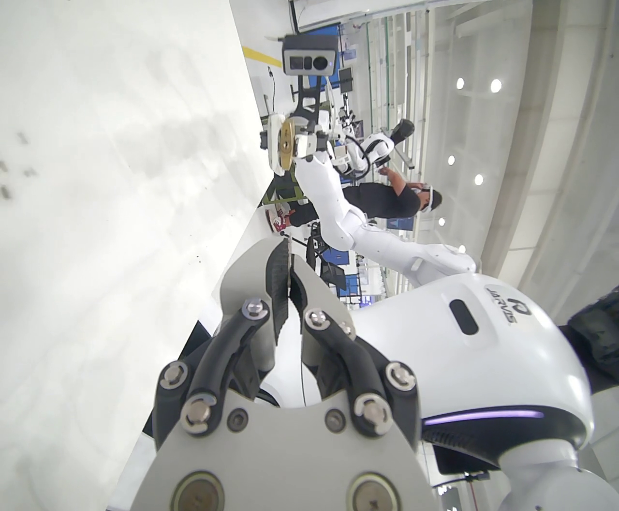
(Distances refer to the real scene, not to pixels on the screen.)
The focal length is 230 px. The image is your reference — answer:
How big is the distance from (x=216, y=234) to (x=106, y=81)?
25.3 cm

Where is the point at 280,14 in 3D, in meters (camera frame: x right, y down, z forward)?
(-0.204, -4.128, 3.658)

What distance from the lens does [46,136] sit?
6.76 inches

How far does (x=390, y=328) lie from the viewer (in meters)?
0.39

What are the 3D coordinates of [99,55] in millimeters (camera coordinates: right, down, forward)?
(-204, -214, 219)

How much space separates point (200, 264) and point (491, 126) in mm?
5226

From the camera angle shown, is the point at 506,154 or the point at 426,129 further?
the point at 426,129

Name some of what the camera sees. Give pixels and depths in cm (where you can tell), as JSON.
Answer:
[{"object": "padlock", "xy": [286, 145], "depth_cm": 23.0}, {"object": "key", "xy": [289, 255]}]

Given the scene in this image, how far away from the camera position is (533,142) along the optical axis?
307.7 centimetres

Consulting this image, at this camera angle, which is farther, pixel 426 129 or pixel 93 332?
pixel 426 129

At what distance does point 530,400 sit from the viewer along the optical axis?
0.26m

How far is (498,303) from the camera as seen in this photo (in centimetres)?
33.2

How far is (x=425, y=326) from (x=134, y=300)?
0.41m

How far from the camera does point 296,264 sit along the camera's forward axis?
0.12m

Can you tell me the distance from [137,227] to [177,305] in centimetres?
11.6

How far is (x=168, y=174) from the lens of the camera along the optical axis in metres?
0.32

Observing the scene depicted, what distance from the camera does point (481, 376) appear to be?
290 mm

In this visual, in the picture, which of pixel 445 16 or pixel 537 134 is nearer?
pixel 537 134
